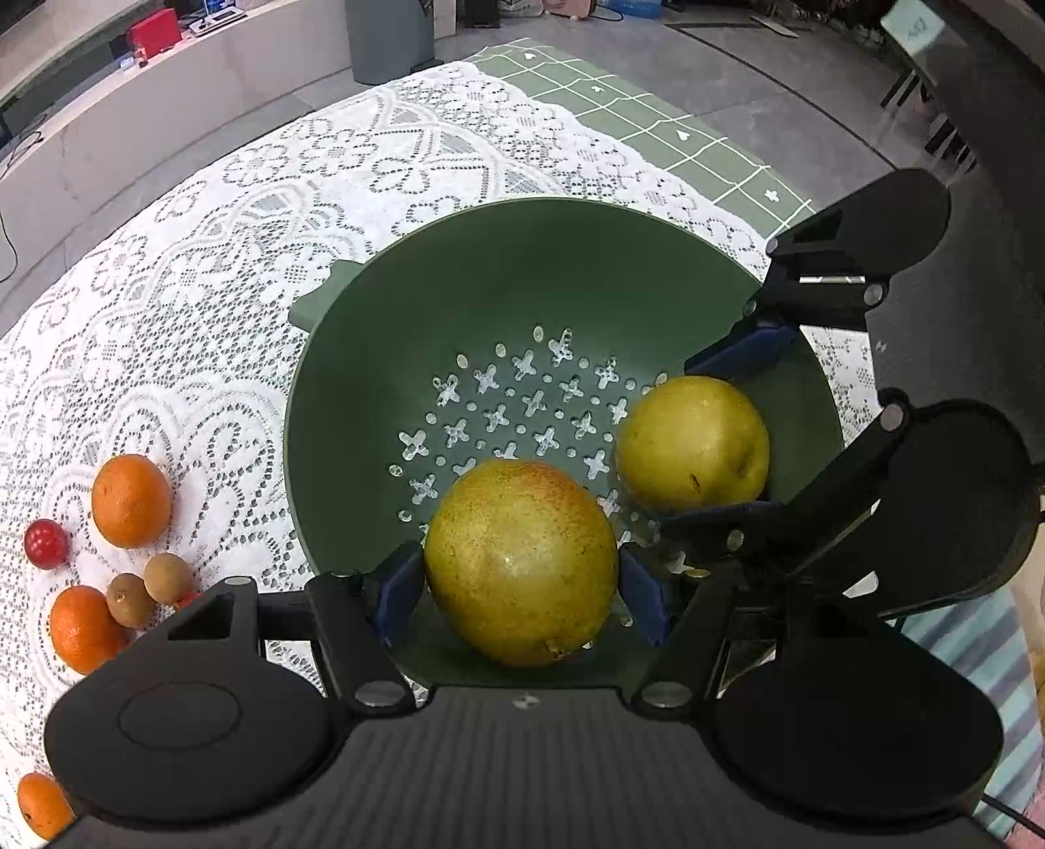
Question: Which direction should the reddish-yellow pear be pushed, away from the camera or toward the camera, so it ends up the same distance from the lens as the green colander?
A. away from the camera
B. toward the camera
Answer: A. away from the camera

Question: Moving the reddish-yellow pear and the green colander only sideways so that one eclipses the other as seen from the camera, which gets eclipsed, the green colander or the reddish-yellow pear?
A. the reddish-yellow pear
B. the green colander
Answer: B. the green colander

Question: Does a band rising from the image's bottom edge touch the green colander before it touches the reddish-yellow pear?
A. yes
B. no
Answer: B. no

